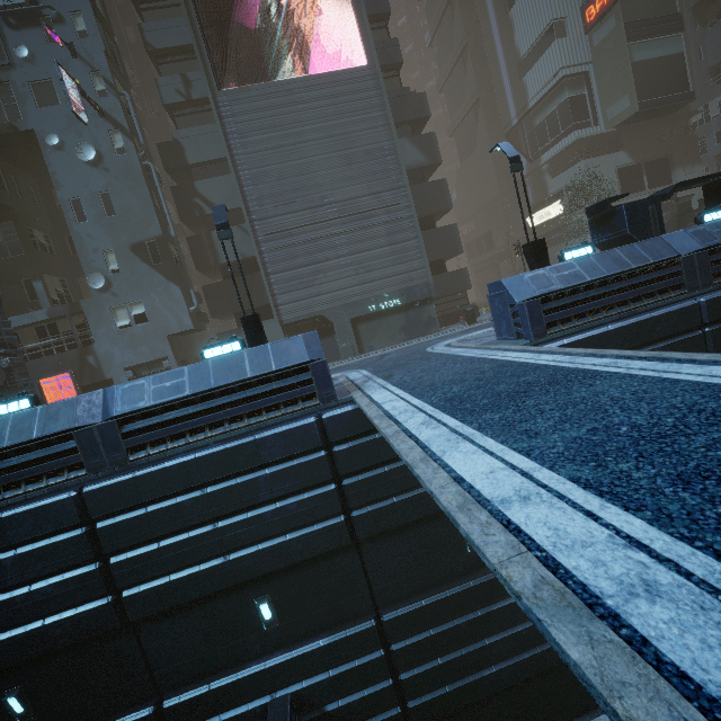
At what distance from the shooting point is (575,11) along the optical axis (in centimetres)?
3034

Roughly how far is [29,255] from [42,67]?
31.8 ft

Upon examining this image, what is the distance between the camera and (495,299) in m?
12.0

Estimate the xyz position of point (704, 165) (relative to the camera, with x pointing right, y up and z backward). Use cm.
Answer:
(3804, 2160, -3984)

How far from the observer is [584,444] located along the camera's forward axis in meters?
3.87

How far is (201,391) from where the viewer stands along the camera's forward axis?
9398 millimetres

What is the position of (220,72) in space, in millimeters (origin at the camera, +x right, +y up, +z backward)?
(-13994, 28719, -35969)

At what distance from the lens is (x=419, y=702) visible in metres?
10.4

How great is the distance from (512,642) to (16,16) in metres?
34.9

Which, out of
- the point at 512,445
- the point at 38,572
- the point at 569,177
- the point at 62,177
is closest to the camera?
the point at 512,445

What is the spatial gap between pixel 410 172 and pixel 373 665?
1000 inches

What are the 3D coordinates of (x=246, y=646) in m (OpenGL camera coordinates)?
(-3.07, -7.67, -9.69)

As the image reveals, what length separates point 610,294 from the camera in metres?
11.2

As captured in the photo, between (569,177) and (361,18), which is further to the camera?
(569,177)

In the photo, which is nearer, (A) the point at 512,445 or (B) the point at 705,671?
(B) the point at 705,671

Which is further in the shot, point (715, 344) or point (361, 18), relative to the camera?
point (361, 18)

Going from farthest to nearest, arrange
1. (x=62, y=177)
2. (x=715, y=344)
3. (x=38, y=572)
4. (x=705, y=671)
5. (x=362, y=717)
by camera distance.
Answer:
(x=62, y=177) → (x=715, y=344) → (x=362, y=717) → (x=38, y=572) → (x=705, y=671)

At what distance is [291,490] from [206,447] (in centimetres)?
244

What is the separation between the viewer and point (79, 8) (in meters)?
18.8

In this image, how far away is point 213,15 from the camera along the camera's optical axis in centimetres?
3475

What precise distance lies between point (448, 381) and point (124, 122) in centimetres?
2274

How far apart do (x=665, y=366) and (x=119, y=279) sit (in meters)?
23.4

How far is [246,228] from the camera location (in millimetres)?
22156
